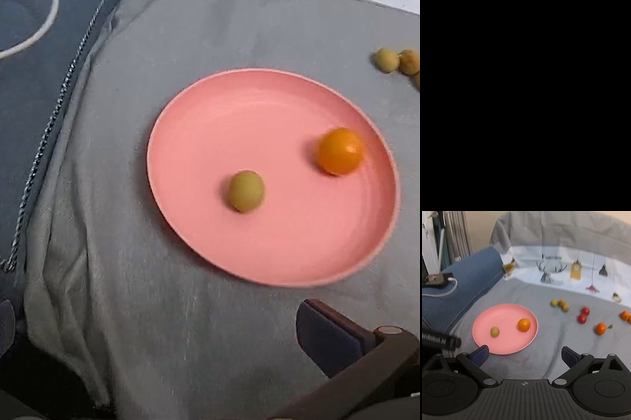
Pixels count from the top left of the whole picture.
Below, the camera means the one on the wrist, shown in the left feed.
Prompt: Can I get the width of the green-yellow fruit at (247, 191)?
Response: 0.029 meters

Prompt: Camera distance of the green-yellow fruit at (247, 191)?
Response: 0.310 meters

